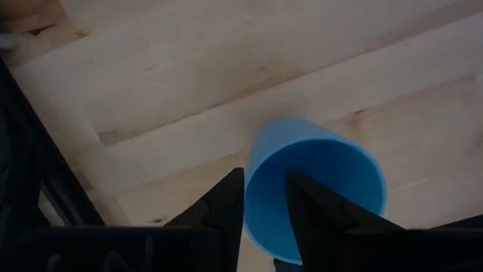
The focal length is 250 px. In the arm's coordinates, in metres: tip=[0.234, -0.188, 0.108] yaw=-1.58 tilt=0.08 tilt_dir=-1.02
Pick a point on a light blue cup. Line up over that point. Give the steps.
Light blue cup: pixel (337, 170)
Going straight down, the gripper lands at: (245, 118)
Gap right in the picture ≈ 0.060 m
Gap up in the picture ≈ -0.022 m
Picture right, in the arm's axes = (cos(yaw), sin(yaw)) = (cos(-1.58), sin(-1.58)) = (-0.009, -1.000)
Picture up, in the arm's axes = (-sin(yaw), cos(yaw)) = (1.000, -0.009)
Move = gap right × picture right + gap up × picture up = 0.060 × (-0.009, -1.000) + (-0.022) × (1.000, -0.009) = (-0.023, -0.060) m
New position = tip + move = (0.234, -0.188) + (-0.023, -0.060) = (0.211, -0.248) m
Distance to move = √((-0.023)² + (-0.060)²) = 0.064 m
Lined up before the move (within 0.02 m)? 0.064 ≥ 0.02, so no
